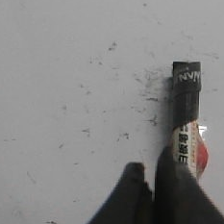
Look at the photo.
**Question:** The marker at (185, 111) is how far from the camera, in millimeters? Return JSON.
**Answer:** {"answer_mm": 327}

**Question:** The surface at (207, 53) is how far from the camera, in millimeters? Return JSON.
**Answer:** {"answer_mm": 358}

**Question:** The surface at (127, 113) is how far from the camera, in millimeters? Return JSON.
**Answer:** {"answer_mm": 359}

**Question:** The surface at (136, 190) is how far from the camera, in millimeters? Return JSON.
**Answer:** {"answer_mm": 106}

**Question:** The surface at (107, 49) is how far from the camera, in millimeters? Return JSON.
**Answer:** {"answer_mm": 365}

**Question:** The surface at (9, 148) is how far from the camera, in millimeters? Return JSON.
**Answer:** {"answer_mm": 366}

